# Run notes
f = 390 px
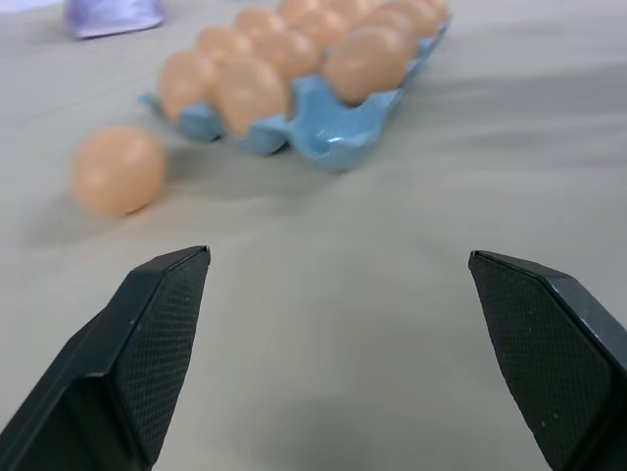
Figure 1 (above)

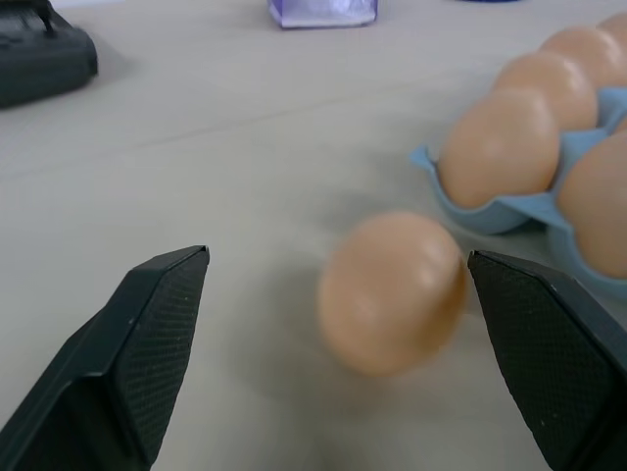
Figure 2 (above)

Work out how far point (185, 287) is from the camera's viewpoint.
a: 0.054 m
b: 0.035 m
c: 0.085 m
c
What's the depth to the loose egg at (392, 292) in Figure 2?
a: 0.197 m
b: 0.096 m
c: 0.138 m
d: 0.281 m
b
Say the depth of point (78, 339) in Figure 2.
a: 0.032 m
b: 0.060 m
b
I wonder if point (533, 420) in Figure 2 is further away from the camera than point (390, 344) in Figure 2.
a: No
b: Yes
a
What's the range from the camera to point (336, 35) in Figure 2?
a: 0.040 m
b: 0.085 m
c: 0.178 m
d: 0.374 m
d
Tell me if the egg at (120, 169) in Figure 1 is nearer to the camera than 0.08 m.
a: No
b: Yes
a
